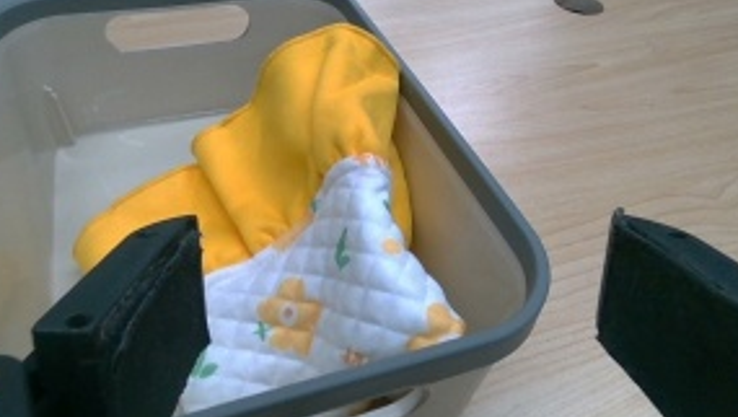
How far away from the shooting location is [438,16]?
1.696 ft

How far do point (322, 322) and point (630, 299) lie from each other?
0.457ft

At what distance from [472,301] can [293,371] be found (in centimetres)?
7.8

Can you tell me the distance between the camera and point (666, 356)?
8.4cm

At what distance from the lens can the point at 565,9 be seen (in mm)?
552

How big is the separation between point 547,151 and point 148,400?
352 millimetres

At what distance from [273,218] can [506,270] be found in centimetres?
10.3

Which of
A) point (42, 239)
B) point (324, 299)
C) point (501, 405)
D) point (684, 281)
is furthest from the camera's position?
point (42, 239)

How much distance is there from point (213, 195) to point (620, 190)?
0.831 feet

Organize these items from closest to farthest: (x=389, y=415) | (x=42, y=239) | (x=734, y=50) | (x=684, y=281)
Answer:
(x=684, y=281) < (x=389, y=415) < (x=42, y=239) < (x=734, y=50)

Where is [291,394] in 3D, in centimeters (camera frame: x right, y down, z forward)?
(-2.1, 5.0, 14.9)

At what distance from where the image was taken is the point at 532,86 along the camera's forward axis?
0.443m

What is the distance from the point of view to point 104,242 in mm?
253

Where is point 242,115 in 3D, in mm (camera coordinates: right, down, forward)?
(-63, -46, 277)

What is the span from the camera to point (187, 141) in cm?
35.5

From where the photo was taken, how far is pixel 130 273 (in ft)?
0.246

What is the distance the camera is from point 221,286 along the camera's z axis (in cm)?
23.5

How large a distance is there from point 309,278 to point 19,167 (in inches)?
6.21

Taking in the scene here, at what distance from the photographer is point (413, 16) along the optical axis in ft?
1.682

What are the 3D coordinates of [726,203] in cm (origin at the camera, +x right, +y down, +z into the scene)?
(22.6, -0.3, 36.5)

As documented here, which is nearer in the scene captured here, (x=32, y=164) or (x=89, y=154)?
(x=32, y=164)

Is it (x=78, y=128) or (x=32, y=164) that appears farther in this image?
(x=78, y=128)

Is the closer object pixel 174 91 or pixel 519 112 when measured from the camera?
pixel 174 91
